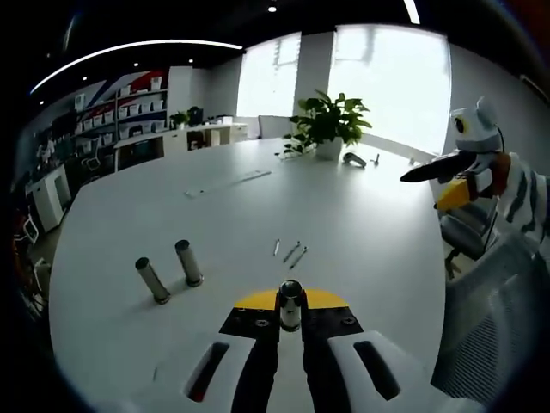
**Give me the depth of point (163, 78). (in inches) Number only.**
119.1

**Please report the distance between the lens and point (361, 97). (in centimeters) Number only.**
202.8

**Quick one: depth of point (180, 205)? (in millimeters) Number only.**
378

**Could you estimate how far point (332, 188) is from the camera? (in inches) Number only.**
21.2

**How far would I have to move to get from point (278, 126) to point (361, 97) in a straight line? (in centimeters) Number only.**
135.3

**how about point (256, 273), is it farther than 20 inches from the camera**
no

